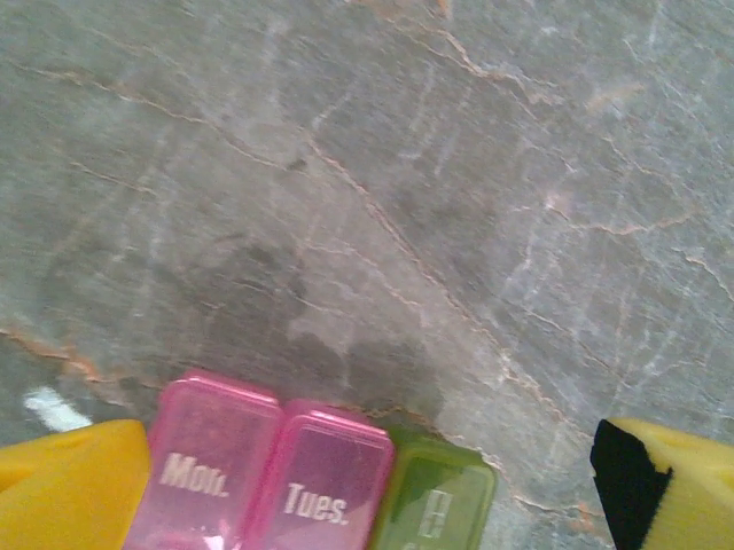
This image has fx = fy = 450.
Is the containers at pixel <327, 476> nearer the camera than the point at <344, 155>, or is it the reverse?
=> It's the containers at pixel <327, 476>.
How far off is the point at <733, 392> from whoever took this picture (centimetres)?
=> Looks like 16.7 centimetres.
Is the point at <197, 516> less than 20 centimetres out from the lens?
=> Yep
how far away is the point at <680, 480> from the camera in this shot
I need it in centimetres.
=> 6.6 centimetres or so.
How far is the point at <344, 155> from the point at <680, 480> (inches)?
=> I get 4.3 inches.
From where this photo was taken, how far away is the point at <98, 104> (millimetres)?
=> Around 118 millimetres.
